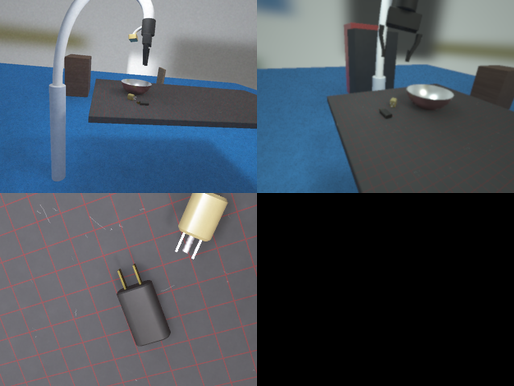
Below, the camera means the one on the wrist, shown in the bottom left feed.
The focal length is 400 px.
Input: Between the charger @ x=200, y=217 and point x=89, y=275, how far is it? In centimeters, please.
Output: Around 10.7 cm, point to point.
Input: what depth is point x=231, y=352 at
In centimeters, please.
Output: About 32.2 cm.
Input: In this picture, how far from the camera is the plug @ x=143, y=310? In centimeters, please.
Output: It's roughly 30.7 cm from the lens.
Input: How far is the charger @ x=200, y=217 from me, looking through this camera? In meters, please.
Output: About 0.267 m.
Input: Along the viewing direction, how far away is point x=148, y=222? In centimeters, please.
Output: Roughly 30.6 cm.
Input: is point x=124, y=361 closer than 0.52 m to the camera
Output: Yep.
